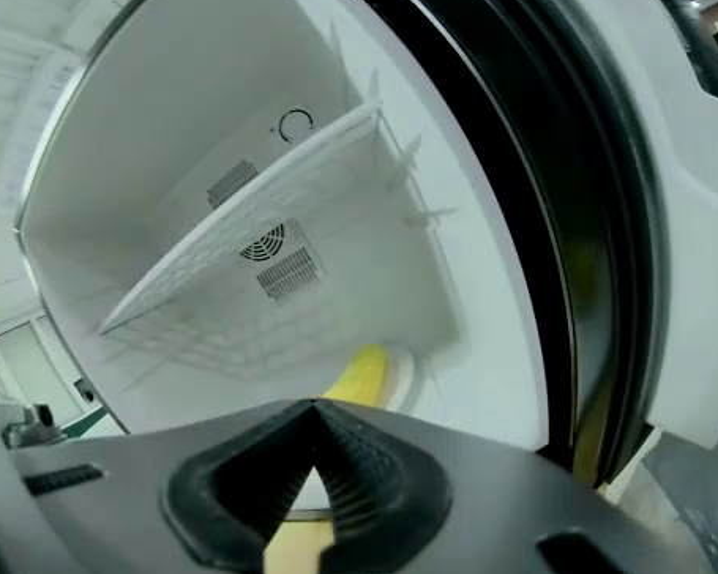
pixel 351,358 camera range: 0.359 m
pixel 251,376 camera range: 0.379 m
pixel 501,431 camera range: 0.164 m
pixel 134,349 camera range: 0.211 m
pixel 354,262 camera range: 0.319 m
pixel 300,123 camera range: 0.265 m
